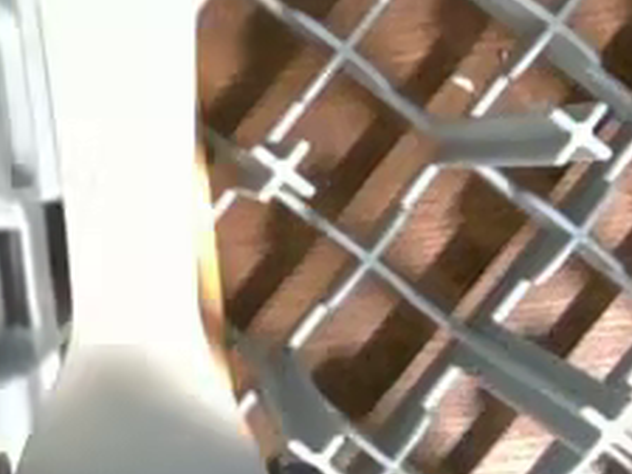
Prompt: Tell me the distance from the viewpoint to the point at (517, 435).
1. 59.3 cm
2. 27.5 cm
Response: 2

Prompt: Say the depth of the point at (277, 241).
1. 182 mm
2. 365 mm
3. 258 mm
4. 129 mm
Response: 3

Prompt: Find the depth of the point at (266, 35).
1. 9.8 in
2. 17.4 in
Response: 1

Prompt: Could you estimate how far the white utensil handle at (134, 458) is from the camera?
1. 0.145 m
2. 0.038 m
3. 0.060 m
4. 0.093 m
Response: 4

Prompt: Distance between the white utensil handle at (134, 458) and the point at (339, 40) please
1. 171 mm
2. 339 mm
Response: 1

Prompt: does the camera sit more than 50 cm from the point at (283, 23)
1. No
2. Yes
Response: 1

